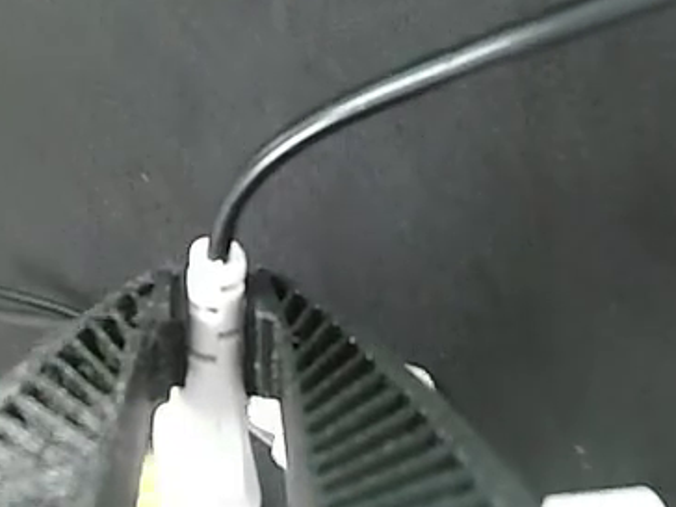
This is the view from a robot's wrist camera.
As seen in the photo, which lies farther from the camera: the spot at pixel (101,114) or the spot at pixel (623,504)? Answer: The spot at pixel (101,114).
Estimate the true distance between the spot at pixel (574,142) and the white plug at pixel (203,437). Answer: Around 150 millimeters.
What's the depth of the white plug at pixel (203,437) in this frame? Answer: Around 140 millimeters.
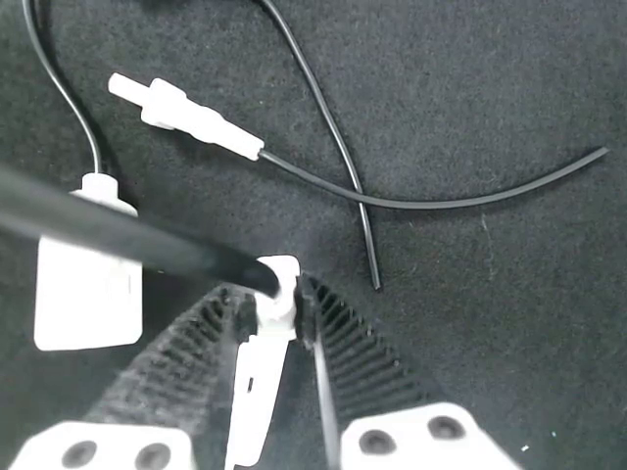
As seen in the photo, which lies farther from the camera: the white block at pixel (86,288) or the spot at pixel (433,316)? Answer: The spot at pixel (433,316).
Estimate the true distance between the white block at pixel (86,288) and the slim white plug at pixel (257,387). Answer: Around 61 millimeters.
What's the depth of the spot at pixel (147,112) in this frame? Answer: Around 143 millimeters.
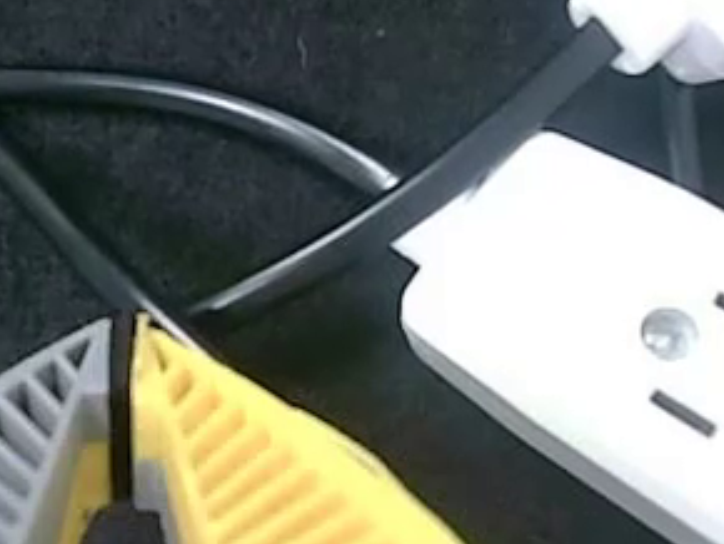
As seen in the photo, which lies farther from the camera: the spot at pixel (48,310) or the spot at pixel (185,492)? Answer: The spot at pixel (48,310).
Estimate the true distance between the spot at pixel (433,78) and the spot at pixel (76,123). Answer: Around 45 millimeters.
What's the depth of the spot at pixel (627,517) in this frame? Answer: Around 142 millimeters.
